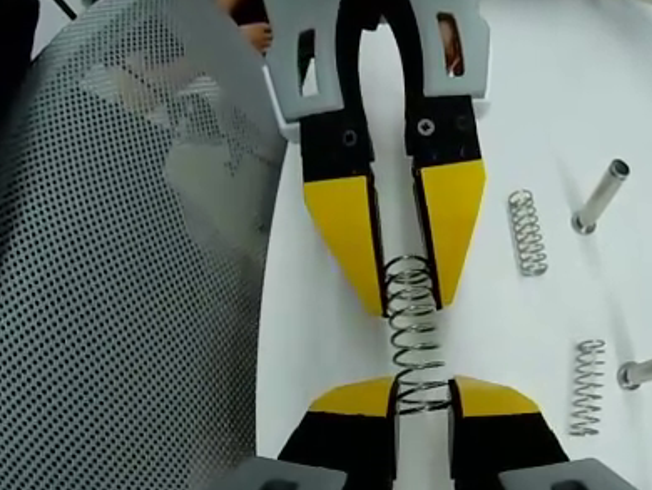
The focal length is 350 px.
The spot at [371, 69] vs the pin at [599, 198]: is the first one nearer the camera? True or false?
false
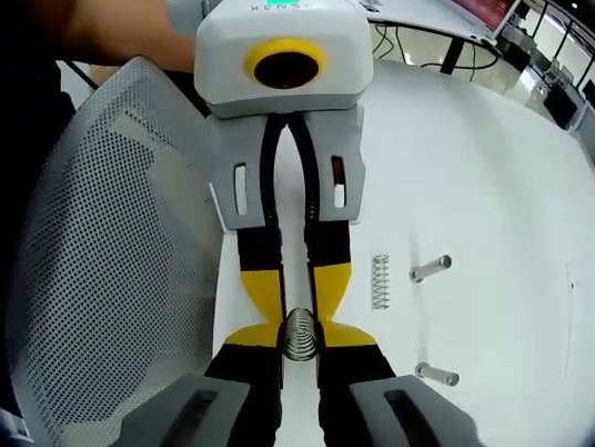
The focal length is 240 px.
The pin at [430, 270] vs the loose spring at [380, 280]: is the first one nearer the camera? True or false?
true
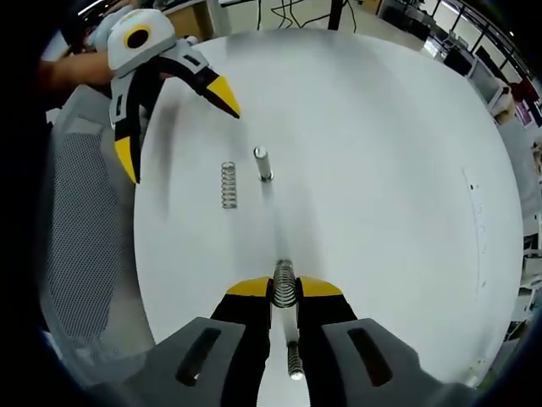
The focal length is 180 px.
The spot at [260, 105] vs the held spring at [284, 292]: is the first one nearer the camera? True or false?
false
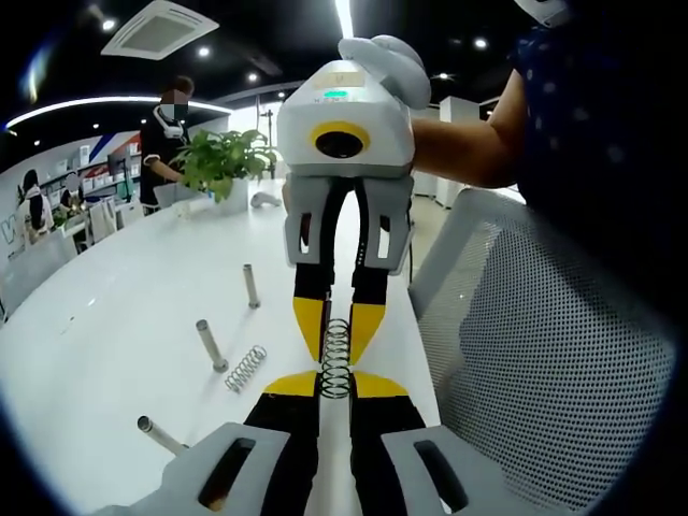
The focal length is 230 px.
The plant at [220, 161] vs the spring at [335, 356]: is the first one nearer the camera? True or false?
false
